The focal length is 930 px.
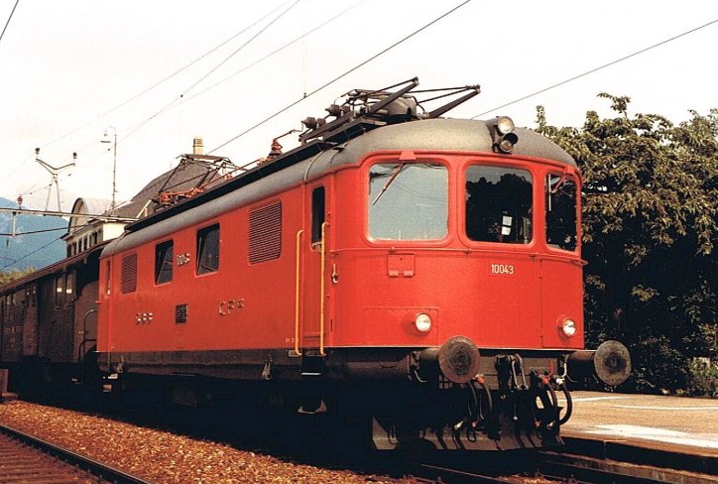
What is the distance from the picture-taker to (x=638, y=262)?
20607mm

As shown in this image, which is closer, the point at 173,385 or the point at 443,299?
the point at 443,299

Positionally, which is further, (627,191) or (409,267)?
(627,191)

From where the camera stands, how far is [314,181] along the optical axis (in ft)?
33.4

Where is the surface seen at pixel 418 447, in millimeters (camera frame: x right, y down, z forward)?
(587, 2049, 9307)

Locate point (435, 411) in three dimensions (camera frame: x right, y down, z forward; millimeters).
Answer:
(779, 1714, 9479)

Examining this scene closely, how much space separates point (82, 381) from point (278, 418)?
8677 millimetres

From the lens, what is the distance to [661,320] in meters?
22.3

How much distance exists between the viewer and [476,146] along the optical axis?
9.70m

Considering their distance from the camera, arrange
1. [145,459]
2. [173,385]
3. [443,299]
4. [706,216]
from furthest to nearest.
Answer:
[706,216], [173,385], [145,459], [443,299]

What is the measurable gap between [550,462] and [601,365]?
4.31ft

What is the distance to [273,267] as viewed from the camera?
10920mm

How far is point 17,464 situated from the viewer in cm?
1122

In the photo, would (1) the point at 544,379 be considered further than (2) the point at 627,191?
No

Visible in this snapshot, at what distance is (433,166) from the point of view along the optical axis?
959cm

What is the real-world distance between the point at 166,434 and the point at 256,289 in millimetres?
3933

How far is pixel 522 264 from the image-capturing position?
380 inches

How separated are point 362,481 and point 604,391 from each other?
559 inches

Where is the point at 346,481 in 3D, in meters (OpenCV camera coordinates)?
(-0.12, 2.36, 9.21)

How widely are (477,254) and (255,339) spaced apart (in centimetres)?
322

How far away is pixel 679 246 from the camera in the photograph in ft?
69.7

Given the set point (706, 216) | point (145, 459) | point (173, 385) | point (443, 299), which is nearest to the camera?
point (443, 299)

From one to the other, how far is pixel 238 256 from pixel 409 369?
357cm
